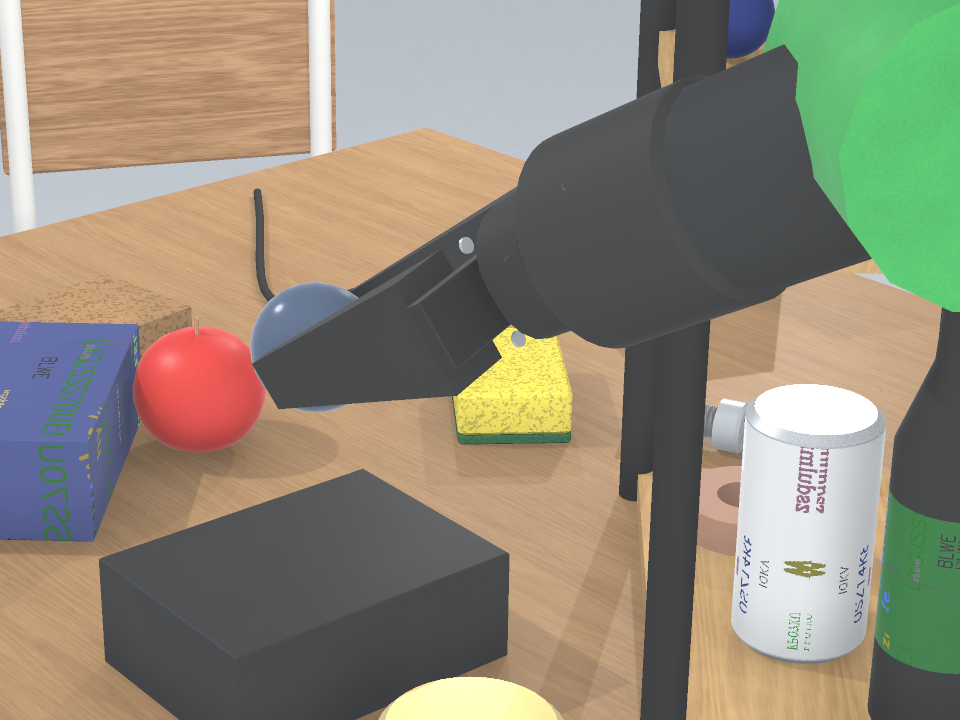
Does the sponge located at (x=517, y=396) or the box located at (x=305, y=606) sit farther from the camera?
a: the sponge
b: the box
a
Give the depth of the can located at (x=807, y=522) relative to the camera.
a: 1007 mm
b: 682 mm
c: 2195 mm
d: 1487 mm
a
How far away from the viewer does the spot at (x=258, y=719) sit?
a: 1941 mm
b: 980 mm
b
Looking at this photo, what's the depth of the spot at (x=634, y=638)?
a: 230 mm
b: 105 mm
c: 1095 mm
d: 502 mm
c
What's the 3D distance the spot at (x=401, y=582) to the spot at (x=258, y=719)?
a: 48 mm
b: 97 mm
c: 24 mm
b
